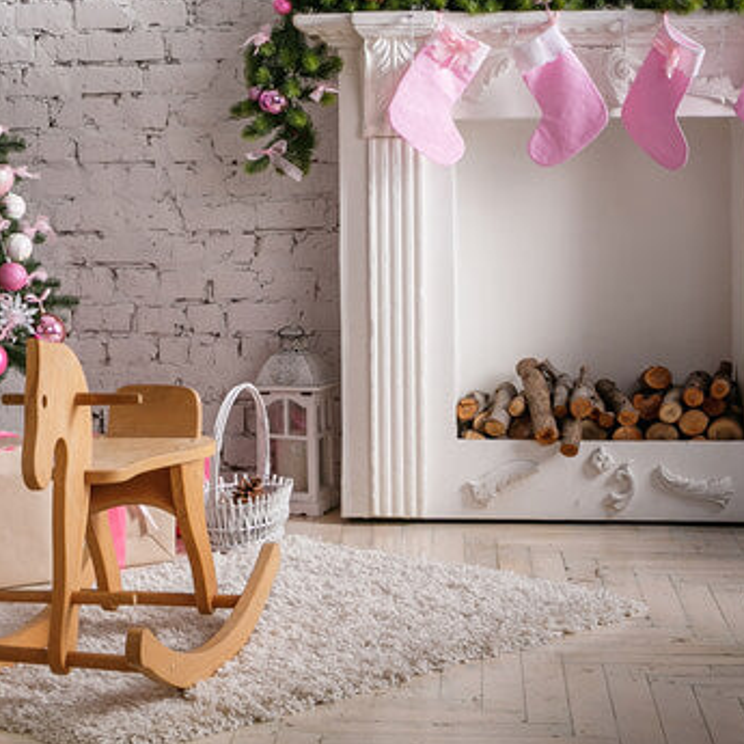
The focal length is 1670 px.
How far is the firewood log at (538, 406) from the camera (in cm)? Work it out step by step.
Opposite edges: (528, 357), (550, 444)
Real size ≈ 24.2 cm
Size in the image = √((550 - 528)² + (444 - 357)²) = 90 px
Depth = focal length · real size / size in the image = 1670 · 24.2 / 90 = 449.0 cm
